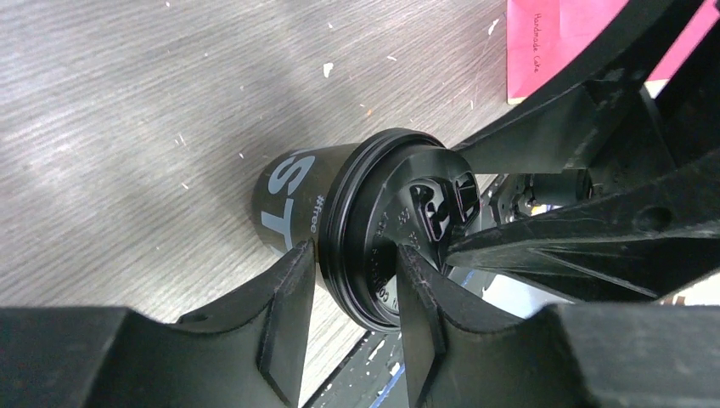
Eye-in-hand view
[INFO] measured depth of the grey wood-grain table seen at (127, 127): 16.5 cm
[INFO] measured depth of the spot at (511, 38): 40.1 cm
[INFO] the small black paper cup seen at (284, 200) distance to camera: 17.8 cm
[INFO] camera depth of the spot at (92, 172): 15.8 cm
[INFO] true distance the grey wood-grain table seen at (127, 127) to the small black paper cup seen at (284, 200): 7.7 cm
[INFO] the spot at (359, 389) distance from the spot at (176, 207): 20.8 cm
